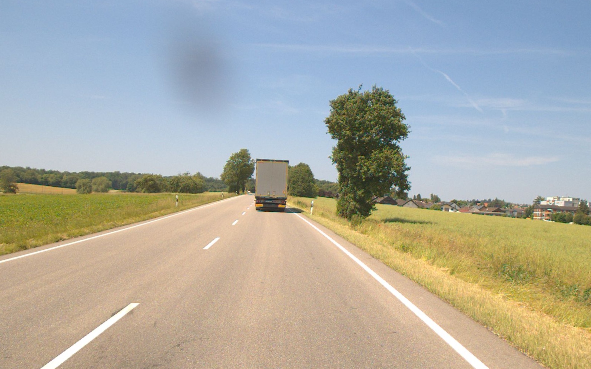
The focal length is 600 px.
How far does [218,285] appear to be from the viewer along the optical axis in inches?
394

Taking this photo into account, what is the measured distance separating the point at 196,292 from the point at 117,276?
7.77ft

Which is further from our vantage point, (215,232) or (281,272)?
(215,232)

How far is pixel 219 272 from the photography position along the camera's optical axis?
38.2ft

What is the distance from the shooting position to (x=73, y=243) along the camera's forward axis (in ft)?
56.1

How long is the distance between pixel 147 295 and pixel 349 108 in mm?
33960

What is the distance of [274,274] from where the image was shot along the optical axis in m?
11.4

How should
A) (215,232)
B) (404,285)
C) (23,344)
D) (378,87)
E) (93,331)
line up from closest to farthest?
(23,344)
(93,331)
(404,285)
(215,232)
(378,87)

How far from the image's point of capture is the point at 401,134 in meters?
43.2

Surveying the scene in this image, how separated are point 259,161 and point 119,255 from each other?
107 ft

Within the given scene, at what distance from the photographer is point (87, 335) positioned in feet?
21.0

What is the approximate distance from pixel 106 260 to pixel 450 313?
8454 millimetres

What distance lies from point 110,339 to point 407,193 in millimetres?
38375

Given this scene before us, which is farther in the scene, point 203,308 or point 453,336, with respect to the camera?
point 203,308

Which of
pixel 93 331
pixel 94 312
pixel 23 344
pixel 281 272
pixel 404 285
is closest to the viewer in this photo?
pixel 23 344

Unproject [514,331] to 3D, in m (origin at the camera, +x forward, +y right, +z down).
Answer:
(6.65, 2.46, 1.57)

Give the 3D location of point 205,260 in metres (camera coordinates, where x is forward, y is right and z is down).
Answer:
(13.66, -2.05, 1.64)

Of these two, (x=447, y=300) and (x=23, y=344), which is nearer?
(x=23, y=344)

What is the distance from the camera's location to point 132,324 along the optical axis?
700 cm

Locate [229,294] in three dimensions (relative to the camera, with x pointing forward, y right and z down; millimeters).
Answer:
(9061, -992, 1594)

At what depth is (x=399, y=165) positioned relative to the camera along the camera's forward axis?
4180 centimetres

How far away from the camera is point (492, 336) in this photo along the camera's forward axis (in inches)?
256

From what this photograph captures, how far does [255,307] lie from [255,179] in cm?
3834
